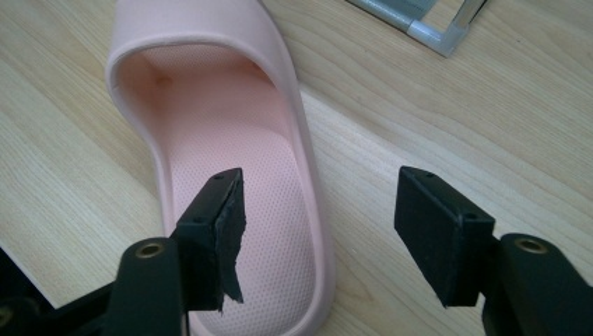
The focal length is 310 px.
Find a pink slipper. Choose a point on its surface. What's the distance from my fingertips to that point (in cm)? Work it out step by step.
Where the fingertips would meet: pixel (320, 185), depth ~ 11.2 cm
Pink slipper: pixel (203, 81), depth ~ 20.0 cm
Forward = object depth - fingertip depth = 20.0 - 11.2 = 8.8 cm
Right of the fingertips ~ -7.0 cm
Down from the fingertips ~ -6.3 cm
Total distance = sqrt(forward**2 + right**2 + down**2) = sqrt(8.8**2 + (-7.0)**2 + (-6.3)**2) = 12.9 cm
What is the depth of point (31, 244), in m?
0.188
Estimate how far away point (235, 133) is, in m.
0.179
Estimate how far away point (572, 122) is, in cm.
20.3
